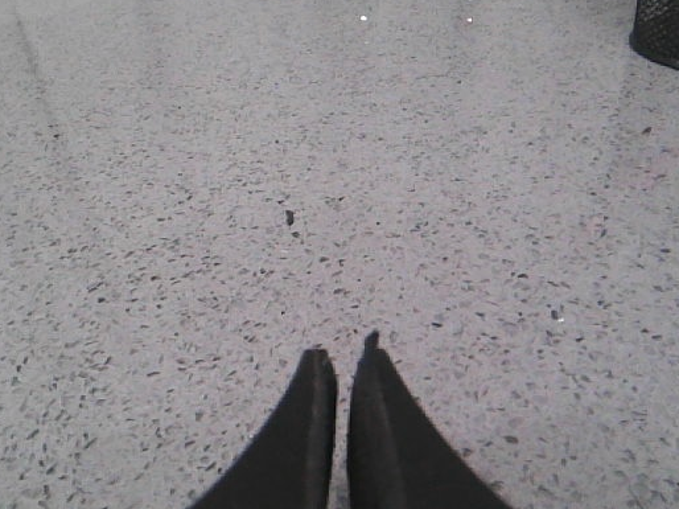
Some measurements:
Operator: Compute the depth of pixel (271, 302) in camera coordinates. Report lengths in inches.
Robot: approximately 7.9 in
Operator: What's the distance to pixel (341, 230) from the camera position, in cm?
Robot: approximately 22.6 cm
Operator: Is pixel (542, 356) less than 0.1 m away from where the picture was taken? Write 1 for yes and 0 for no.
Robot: 0
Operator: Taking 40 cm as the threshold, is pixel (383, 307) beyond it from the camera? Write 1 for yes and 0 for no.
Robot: 0
